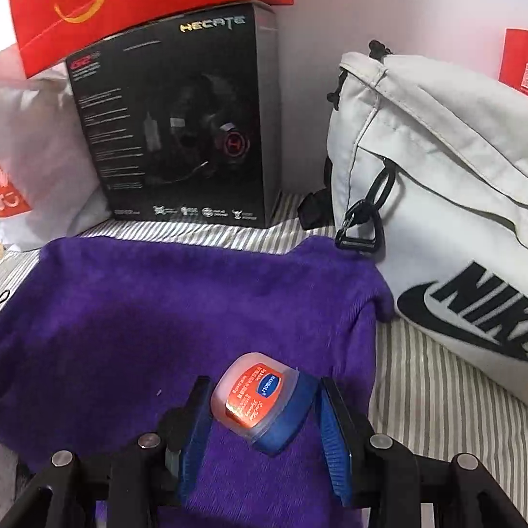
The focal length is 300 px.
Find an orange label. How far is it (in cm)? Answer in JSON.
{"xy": [254, 393], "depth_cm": 10.6}
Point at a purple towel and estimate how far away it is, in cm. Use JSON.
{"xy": [107, 337], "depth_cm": 22.6}
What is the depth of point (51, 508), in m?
0.042
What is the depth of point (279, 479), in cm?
15.5
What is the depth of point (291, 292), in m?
0.230
